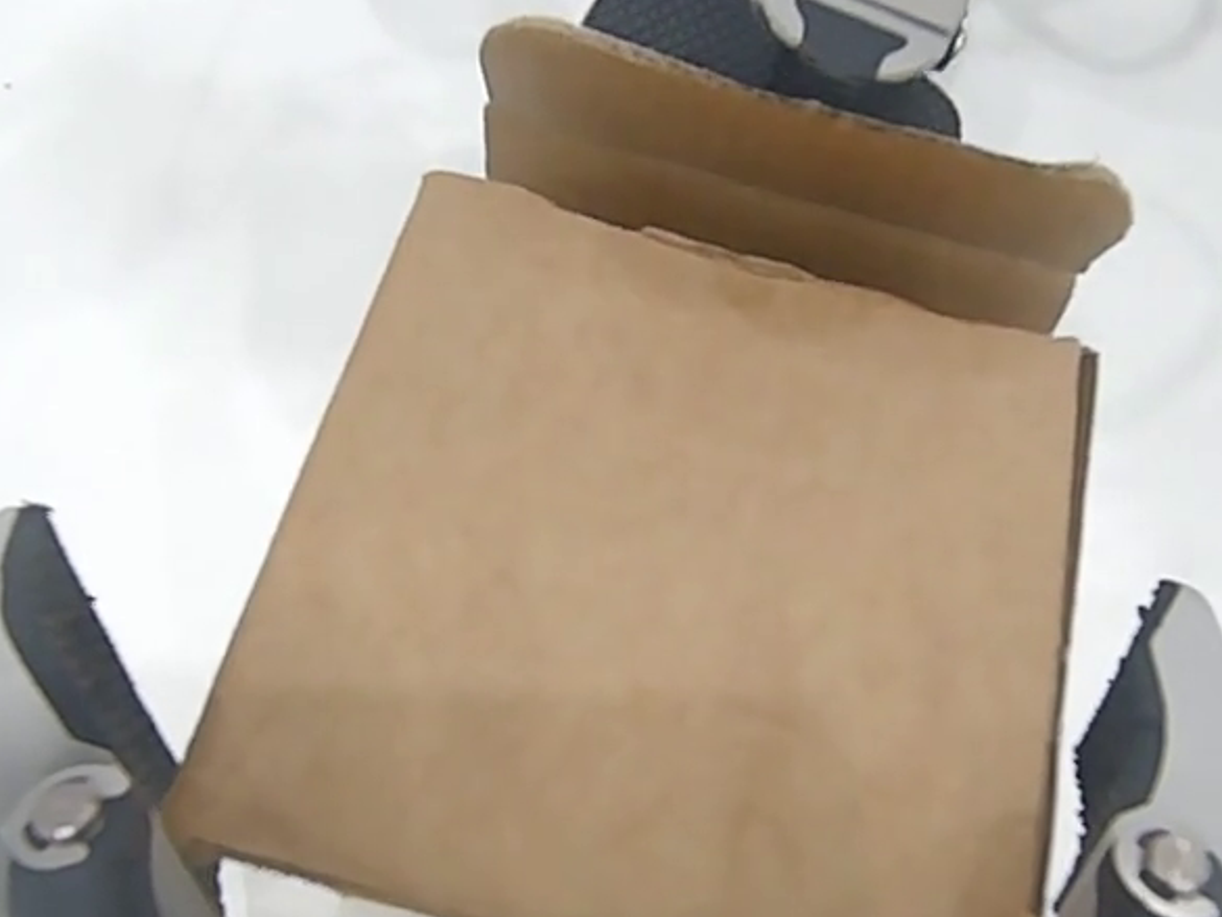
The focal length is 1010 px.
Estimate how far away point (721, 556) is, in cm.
11.0
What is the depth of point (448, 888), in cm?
9.3
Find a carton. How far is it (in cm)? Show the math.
Location: (654, 594)
Opposite edges: (322, 424), (1067, 621)
Size in the image = sqrt((1067 - 322)^2 + (621 - 424)^2) = 771 px
Real size: about 8.7 cm
Depth = focal length * real size / size in the image = 1010 * 8.7 / 771 = 11.4 cm
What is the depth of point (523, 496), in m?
0.111
